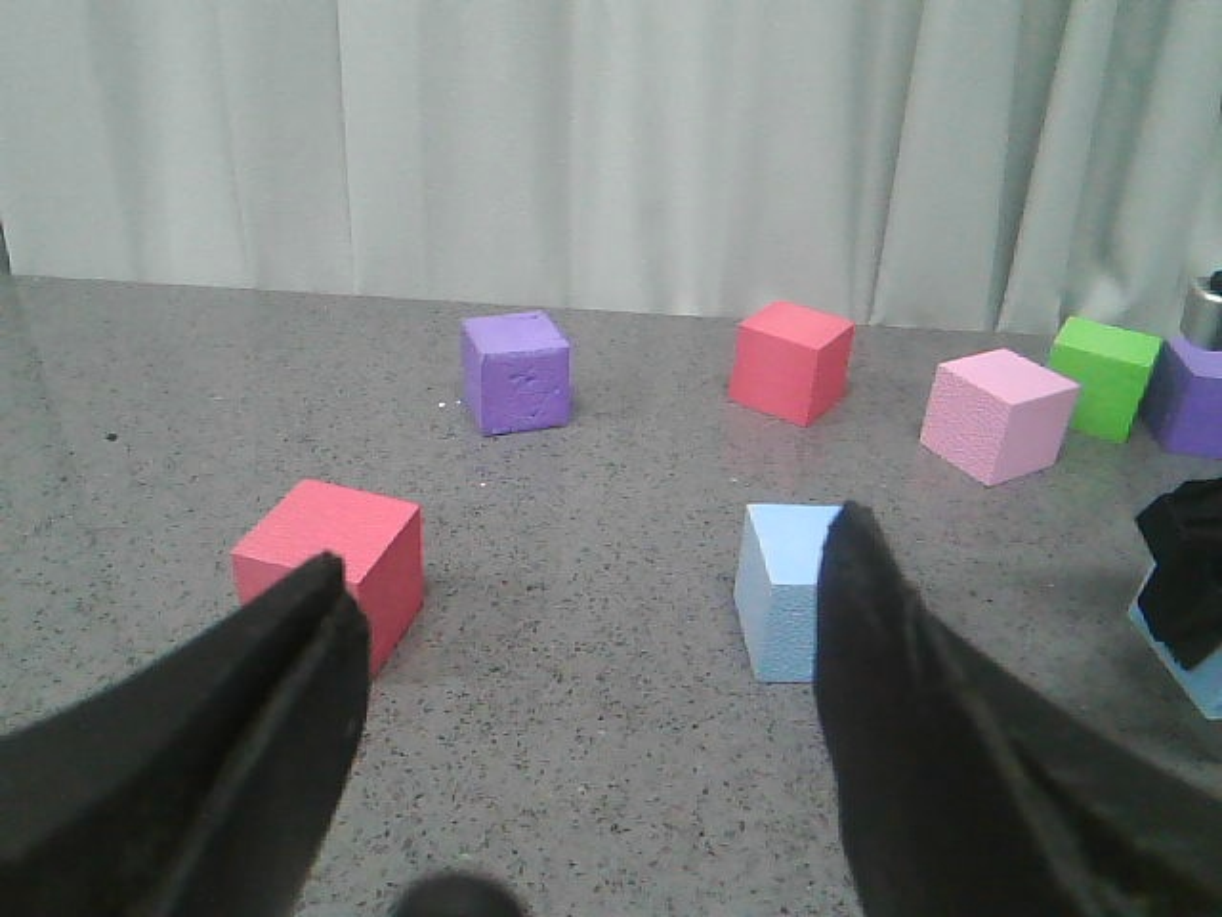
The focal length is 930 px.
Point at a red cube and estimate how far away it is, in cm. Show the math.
Location: (791, 354)
Edge pixels: (782, 418), (800, 306)
Apparent size = √((800 - 782)² + (418 - 306)²) = 113 px
Actual size ≈ 8.1 cm
Depth = focal length · actual size / apparent size = 930 · 8.1 / 113 = 66.7 cm
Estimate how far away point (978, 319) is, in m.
0.807
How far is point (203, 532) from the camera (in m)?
0.511
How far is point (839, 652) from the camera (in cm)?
10.3
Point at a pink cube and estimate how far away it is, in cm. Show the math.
Location: (363, 526)
Edge pixels: (264, 518), (421, 602)
Apparent size = √((421 - 264)² + (602 - 518)²) = 178 px
Actual size ≈ 8.4 cm
Depth = focal length · actual size / apparent size = 930 · 8.4 / 178 = 43.9 cm
